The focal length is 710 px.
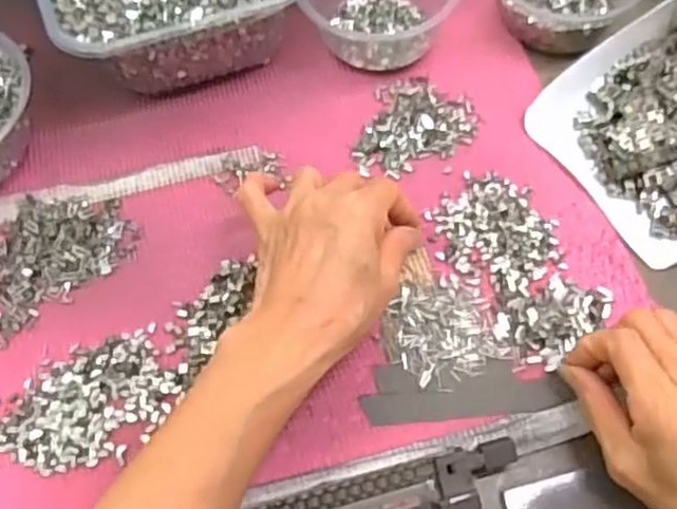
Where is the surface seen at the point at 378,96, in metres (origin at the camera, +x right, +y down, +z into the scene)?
(0.029, -0.113, 0.504)

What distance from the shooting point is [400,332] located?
1.371 feet

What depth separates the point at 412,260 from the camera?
17.36 inches

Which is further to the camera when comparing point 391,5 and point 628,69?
point 391,5

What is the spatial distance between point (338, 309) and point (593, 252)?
0.615ft

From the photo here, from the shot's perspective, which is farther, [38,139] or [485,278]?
[38,139]

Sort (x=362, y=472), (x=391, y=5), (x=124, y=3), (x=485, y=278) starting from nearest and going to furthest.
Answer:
(x=362, y=472) < (x=485, y=278) < (x=124, y=3) < (x=391, y=5)

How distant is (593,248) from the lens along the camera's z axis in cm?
44.0

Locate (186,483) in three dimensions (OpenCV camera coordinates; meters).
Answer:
(-0.063, 0.095, 0.301)

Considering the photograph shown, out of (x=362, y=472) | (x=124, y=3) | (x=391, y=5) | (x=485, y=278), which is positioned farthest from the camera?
(x=391, y=5)

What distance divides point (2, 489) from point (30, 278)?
12.3cm

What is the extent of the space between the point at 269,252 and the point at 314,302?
0.050 m

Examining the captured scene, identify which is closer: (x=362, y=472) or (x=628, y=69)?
(x=362, y=472)

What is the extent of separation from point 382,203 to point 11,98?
24.7 cm

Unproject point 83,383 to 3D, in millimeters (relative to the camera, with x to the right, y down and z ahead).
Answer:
(-142, 72, 409)

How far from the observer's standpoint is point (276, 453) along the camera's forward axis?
1.277 feet

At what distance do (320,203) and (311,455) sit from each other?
13.8 centimetres

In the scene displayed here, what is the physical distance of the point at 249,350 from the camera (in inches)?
13.05

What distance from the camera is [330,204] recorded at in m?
0.366

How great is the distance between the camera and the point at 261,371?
12.79 inches

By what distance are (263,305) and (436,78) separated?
0.799 feet

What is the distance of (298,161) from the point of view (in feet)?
1.586

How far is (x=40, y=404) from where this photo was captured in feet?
1.323
